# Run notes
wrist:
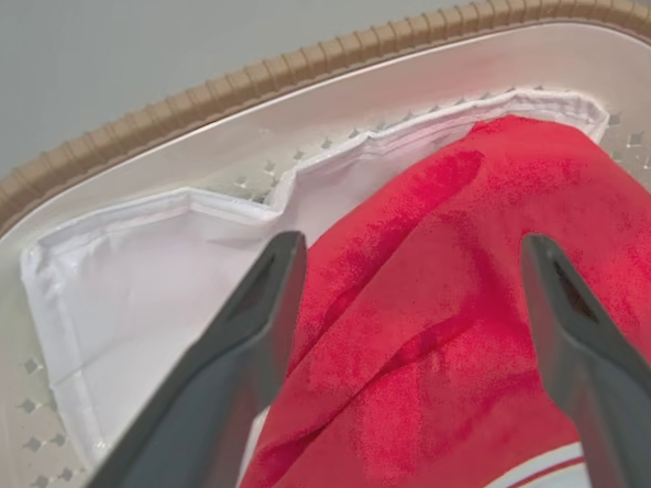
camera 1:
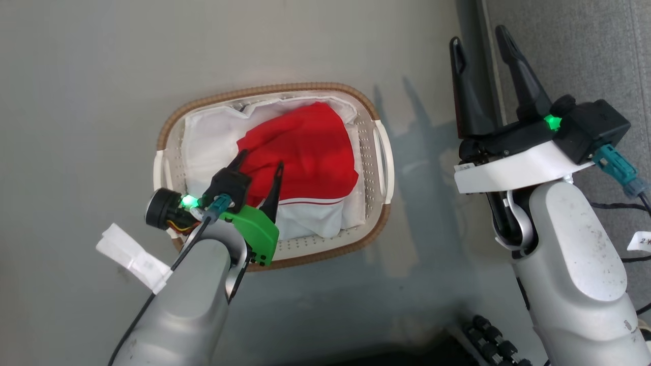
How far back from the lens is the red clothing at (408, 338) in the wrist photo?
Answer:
198 millimeters
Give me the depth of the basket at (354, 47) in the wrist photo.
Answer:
182 millimeters
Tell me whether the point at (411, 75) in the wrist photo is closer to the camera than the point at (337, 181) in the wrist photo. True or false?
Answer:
true
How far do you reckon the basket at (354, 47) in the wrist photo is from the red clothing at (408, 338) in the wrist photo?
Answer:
106 millimeters
